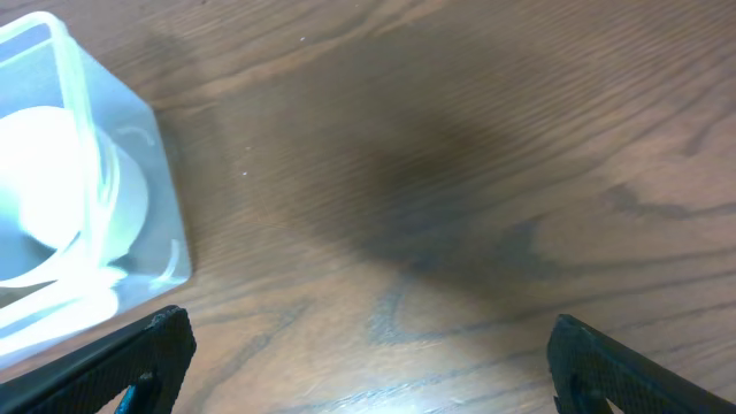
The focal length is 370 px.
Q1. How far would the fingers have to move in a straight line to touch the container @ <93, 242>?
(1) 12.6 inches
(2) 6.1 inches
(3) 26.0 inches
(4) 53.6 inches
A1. (2) 6.1 inches

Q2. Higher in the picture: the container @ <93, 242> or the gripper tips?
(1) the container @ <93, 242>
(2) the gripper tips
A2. (1) the container @ <93, 242>

